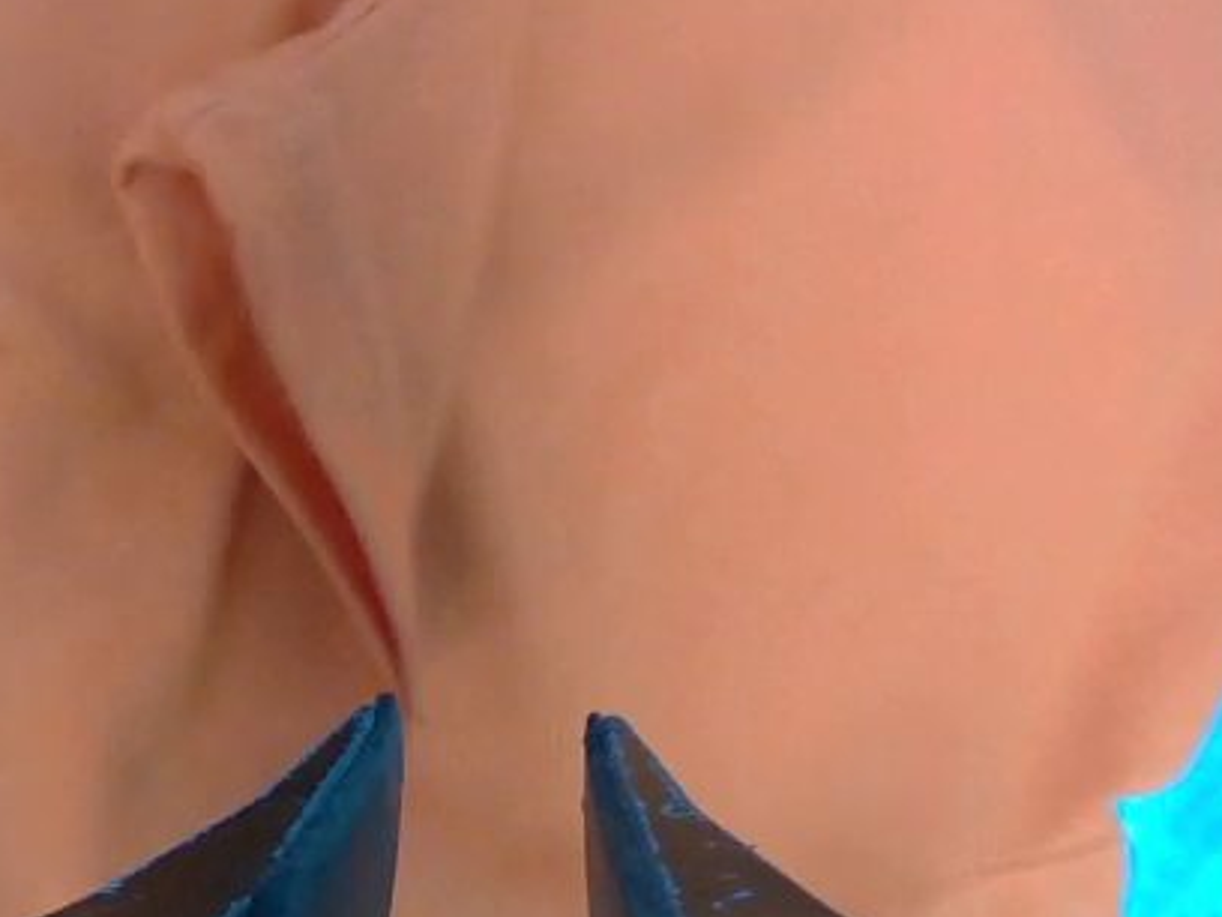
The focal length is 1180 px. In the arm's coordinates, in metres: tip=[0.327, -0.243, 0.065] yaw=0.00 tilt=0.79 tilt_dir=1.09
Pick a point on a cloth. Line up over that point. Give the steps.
Cloth: pixel (819, 322)
Where the gripper would land: (410, 676)
Error right in the picture ≈ 0.079 m
Error up in the picture ≈ 0.055 m
Picture right, in the arm's axes = (cos(yaw), sin(yaw)) = (cos(0.00), sin(0.00)) = (1.000, 0.000)
Picture up, in the arm's axes = (-sin(yaw), cos(yaw)) = (0.000, 1.000)
Move = error right × picture right + error up × picture up = 0.079 × (1.000, 0.000) + 0.055 × (0.000, 1.000) = (0.079, 0.055) m
Target = tip + move = (0.327, -0.243) + (0.079, 0.055) = (0.406, -0.188) m
Length of the move = √(0.079² + 0.055²) = 0.096 m
Lined up before the move (within 0.02 m)? 0.096 ≥ 0.02, so no
